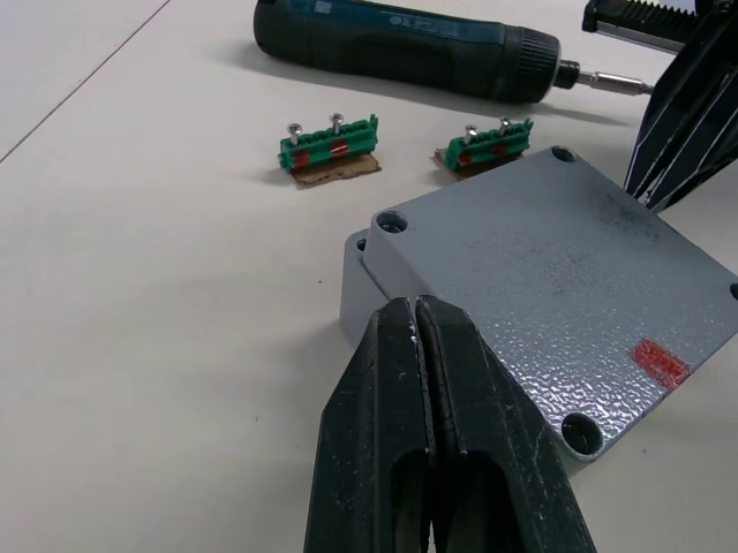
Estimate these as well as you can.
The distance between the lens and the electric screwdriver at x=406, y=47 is 24.5 centimeters.
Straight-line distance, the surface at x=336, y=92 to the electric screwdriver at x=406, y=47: 4.5 centimeters.
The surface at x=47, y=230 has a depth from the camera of 17.1 centimeters.
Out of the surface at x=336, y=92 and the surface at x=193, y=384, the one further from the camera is the surface at x=336, y=92.
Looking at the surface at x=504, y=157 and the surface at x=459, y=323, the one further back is the surface at x=504, y=157.
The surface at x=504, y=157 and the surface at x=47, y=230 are 20.3 centimeters apart.
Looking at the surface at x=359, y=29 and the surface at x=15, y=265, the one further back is the surface at x=359, y=29.
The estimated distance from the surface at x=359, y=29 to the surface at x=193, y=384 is 20.4 centimeters.
